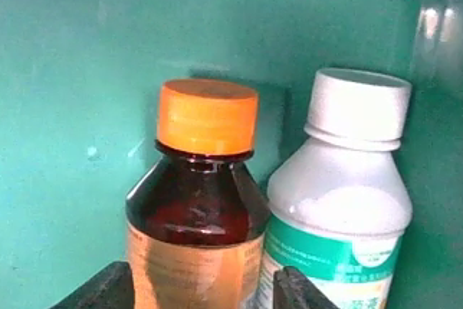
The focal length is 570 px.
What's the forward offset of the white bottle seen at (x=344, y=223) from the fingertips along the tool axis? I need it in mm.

19 millimetres

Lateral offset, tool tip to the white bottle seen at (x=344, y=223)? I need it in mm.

right by 38 millimetres

